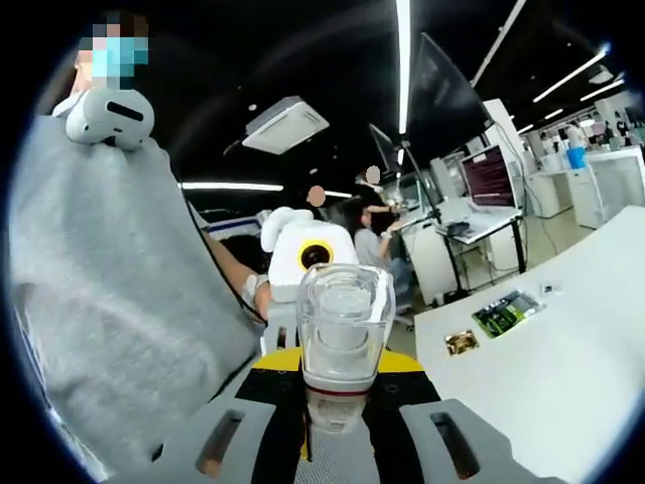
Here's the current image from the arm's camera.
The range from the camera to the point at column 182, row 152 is 2.235 metres.
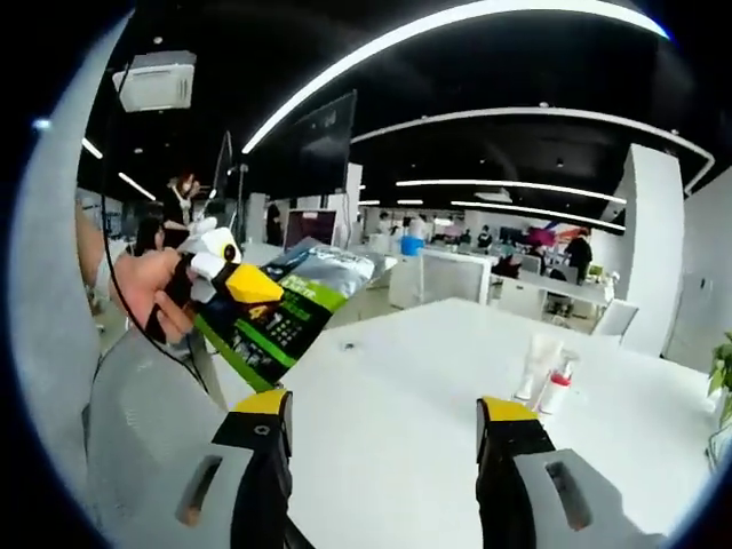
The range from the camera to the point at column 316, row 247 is 0.231 metres.
